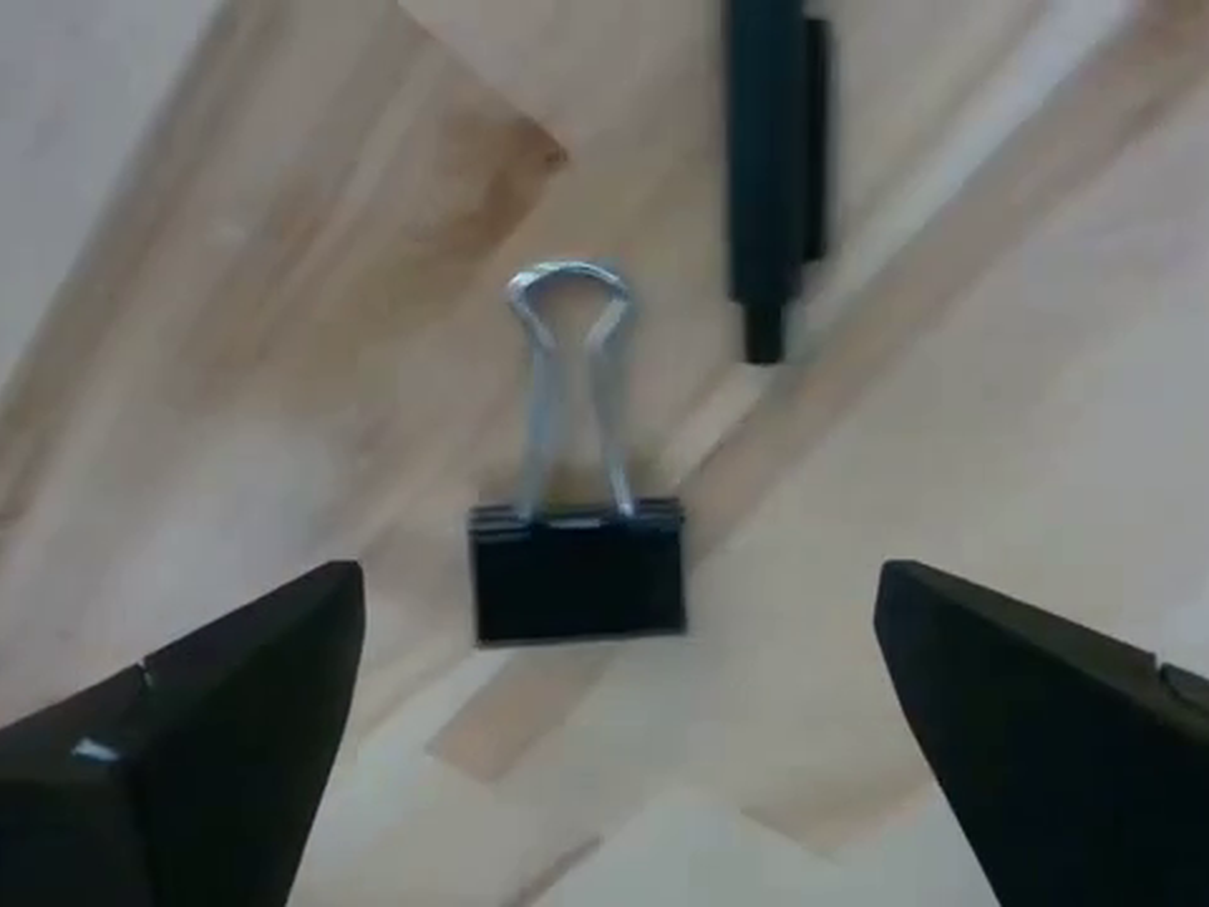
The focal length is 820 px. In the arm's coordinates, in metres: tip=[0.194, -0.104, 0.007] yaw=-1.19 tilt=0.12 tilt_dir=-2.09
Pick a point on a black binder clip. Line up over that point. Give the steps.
Black binder clip: at (578, 565)
Going straight down, the gripper lands at: (614, 505)
Error right in the image ≈ -0.006 m
Error up in the image ≈ -0.010 m
Image right, in the arm's axes = (cos(yaw), sin(yaw)) = (cos(-1.19), sin(-1.19)) = (0.372, -0.928)
Image up, in the arm's axes = (-sin(yaw), cos(yaw)) = (0.928, 0.372)
Move = error right * image right + error up * image up = -0.006 * (0.372, -0.928) + (-0.010) * (0.928, 0.372) = (-0.012, 0.002) m
New position = tip + move = (0.194, -0.104) + (-0.012, 0.002) = (0.182, -0.102) m
Length of the move = sqrt((-0.012)^2 + 0.002^2) = 0.012 m
Already lined up (within 0.02 m)? 0.012 < 0.02, so yes
